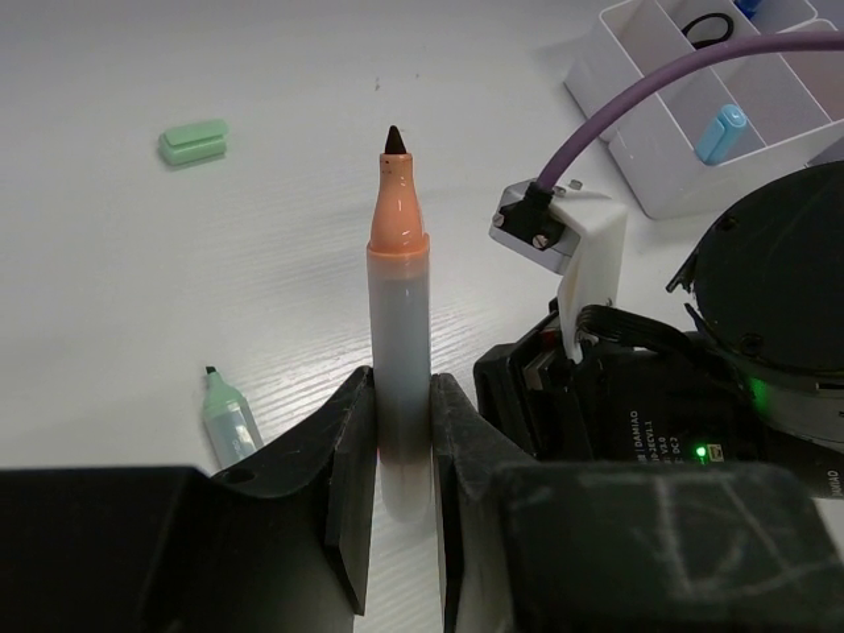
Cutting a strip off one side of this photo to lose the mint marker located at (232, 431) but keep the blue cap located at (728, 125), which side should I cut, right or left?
Left.

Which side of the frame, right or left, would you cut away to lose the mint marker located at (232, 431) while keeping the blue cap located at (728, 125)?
Left.

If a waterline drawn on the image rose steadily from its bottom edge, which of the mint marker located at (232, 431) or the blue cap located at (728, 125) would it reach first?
The mint marker.

